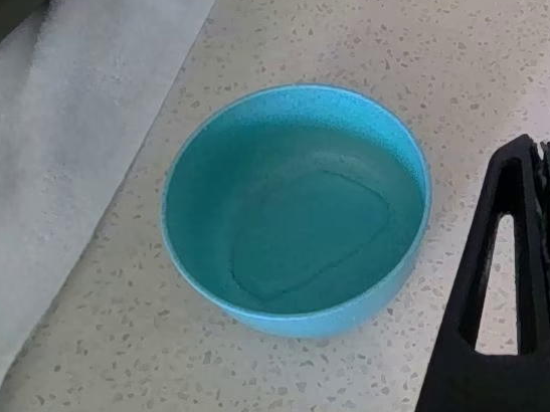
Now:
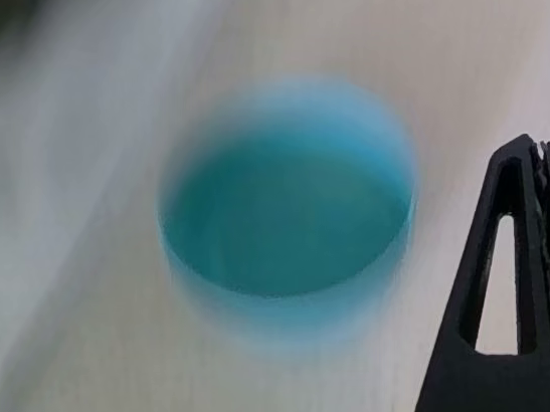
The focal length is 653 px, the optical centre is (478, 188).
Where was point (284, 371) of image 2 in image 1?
[290, 378]
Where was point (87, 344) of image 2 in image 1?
[90, 346]
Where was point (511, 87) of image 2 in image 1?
[527, 93]
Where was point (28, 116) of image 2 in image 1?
[37, 112]
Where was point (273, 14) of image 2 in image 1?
[287, 14]
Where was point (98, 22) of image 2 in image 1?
[109, 19]
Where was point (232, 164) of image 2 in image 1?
[243, 165]
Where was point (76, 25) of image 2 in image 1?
[88, 21]
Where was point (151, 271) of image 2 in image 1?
[157, 273]
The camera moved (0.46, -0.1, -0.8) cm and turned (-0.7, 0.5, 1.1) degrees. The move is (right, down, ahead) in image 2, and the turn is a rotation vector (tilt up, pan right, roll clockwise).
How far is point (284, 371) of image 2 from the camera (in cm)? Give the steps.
In image 1: (290, 378)
Lens distortion: small
With the camera's turn undone = (290, 378) rotated by (0.7, -0.5, -1.1) degrees = (288, 373)
Disparity in x = 288 - 284 = 4 px, too small to triangulate
Estimated depth ≈ 30.9 cm
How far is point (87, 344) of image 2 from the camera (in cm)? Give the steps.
In image 1: (90, 346)
Lens distortion: small
With the camera's turn undone = (90, 346) rotated by (0.7, -0.5, -1.1) degrees = (86, 346)
Disparity in y = 346 - 344 = 2 px, too small to triangulate
Estimated depth ≈ 31.0 cm
